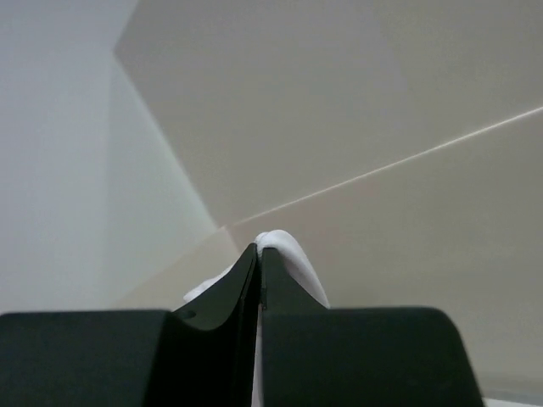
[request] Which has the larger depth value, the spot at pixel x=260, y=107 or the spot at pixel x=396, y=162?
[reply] spot at pixel x=260, y=107
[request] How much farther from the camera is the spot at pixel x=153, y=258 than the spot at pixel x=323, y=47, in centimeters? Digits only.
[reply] 30.0
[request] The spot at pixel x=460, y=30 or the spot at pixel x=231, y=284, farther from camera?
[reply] spot at pixel x=460, y=30
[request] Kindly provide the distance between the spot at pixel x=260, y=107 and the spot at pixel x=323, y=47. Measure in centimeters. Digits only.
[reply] 19.4
